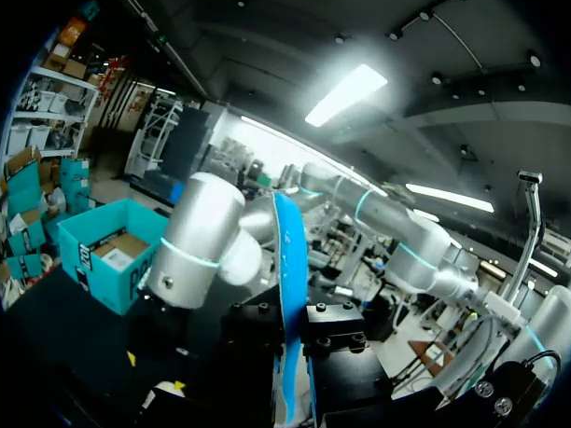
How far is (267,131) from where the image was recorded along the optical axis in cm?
479.1

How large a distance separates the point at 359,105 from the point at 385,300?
306.0 centimetres

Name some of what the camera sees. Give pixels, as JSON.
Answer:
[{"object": "insole", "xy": [288, 286]}]

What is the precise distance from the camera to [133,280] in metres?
0.408

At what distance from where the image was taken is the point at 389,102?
2337mm

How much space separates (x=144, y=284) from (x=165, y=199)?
1.409 m

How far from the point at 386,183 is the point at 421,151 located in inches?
85.39

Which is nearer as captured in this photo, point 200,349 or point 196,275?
point 196,275

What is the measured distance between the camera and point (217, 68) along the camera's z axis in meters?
3.234

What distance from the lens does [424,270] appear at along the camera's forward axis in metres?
0.376

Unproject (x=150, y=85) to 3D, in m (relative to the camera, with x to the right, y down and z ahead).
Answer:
(-3.137, -2.967, 3.008)

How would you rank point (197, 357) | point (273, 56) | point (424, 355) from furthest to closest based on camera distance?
point (273, 56), point (424, 355), point (197, 357)

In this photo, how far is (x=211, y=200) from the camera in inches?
9.37

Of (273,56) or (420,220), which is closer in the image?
(420,220)

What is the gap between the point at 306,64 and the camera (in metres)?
2.342

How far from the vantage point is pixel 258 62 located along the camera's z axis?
8.922 feet

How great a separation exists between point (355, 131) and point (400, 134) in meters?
0.963

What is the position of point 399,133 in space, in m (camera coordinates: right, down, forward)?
(2.034, -1.450, 2.901)
